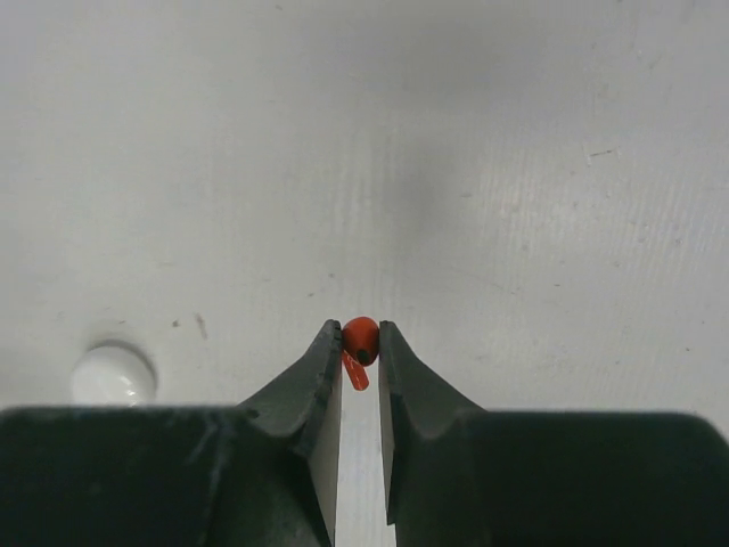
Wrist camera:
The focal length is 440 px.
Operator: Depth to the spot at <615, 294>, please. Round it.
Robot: 0.22 m
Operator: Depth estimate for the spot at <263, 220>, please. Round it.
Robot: 0.24 m
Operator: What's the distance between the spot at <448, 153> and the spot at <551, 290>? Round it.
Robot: 0.09 m
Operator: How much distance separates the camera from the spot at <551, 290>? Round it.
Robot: 0.22 m
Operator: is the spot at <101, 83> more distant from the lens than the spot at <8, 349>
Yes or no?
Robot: no
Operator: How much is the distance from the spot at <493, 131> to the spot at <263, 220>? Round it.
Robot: 0.12 m
